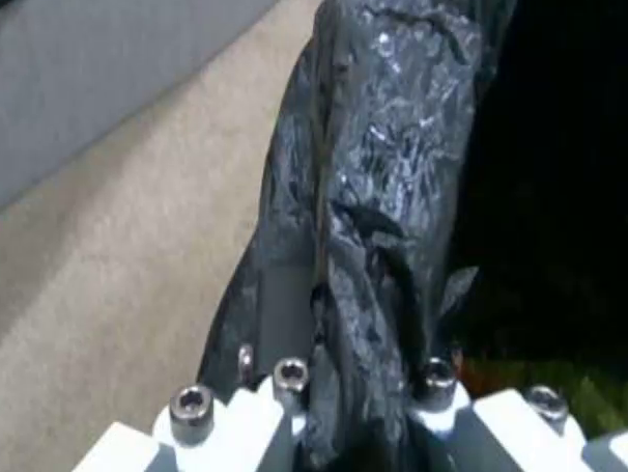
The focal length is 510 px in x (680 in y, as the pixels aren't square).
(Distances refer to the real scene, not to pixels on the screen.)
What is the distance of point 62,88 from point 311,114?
48.6cm

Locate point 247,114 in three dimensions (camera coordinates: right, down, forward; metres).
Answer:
(-0.092, -0.125, 0.699)

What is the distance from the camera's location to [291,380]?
0.101m

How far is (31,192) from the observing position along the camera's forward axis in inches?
21.63

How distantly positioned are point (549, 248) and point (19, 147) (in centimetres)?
50.3

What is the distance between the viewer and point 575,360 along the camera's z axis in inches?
9.48

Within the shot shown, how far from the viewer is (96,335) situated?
482 mm

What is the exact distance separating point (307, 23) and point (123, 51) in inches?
13.85

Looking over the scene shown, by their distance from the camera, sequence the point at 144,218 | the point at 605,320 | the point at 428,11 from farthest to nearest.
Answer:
1. the point at 144,218
2. the point at 605,320
3. the point at 428,11

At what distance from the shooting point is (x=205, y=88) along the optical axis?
2.331 feet

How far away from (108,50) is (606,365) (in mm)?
531

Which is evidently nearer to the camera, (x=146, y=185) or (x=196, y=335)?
(x=196, y=335)

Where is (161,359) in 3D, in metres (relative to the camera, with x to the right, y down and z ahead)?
(-0.149, 0.091, 0.483)

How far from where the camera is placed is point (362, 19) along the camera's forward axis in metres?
0.117

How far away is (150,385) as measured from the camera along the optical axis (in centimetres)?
46.8

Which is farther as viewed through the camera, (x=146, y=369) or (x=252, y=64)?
(x=252, y=64)

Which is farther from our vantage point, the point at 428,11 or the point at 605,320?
the point at 605,320

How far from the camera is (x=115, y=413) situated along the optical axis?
44.7 cm

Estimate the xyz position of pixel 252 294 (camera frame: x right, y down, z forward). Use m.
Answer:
(-0.015, 0.011, 0.125)

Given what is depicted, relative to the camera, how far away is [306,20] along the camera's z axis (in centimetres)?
85.2

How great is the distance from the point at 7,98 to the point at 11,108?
11mm

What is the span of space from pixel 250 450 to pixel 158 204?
533 millimetres

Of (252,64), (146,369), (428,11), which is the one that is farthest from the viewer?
(252,64)
